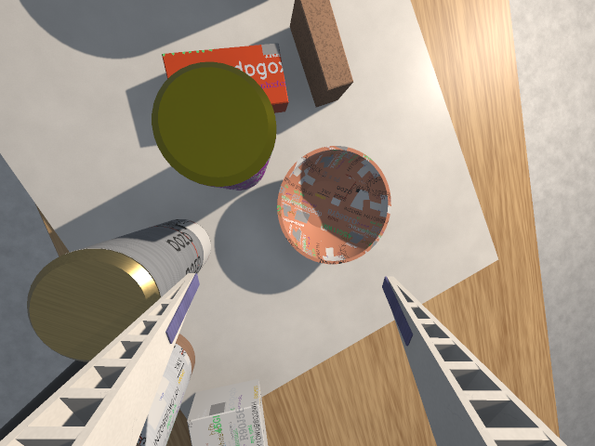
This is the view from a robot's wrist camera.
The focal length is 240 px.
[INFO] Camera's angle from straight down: 12°
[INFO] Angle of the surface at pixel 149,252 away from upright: 0°
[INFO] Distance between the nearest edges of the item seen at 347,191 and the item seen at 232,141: 16 millimetres
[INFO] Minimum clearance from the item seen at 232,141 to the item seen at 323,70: 67 millimetres
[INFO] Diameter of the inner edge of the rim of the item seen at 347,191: 98 millimetres
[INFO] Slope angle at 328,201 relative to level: 0°
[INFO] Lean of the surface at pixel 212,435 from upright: 90°
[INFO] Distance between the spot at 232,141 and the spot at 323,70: 136 millimetres
